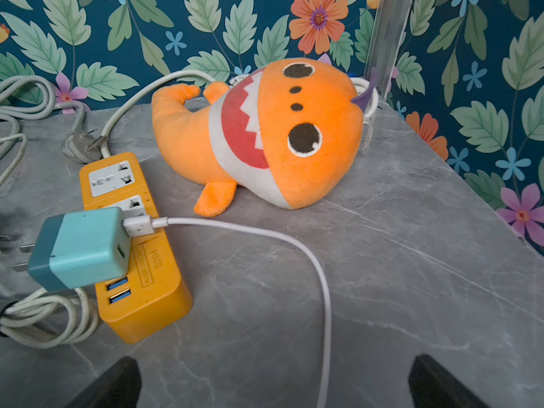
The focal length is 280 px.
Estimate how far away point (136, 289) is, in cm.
16.9
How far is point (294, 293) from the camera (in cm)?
19.8
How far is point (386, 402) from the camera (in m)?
0.156
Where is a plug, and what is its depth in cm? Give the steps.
Pixel: (81, 246)
Opposite edges: (64, 214), (78, 287)
Apparent size = sqrt((78 - 64)^2 + (287 - 214)^2) = 74 px
Actual size ≈ 4.4 cm
Distance from the camera = focal length * actual size / apparent size = 280 * 4.4 / 74 = 16.6 cm
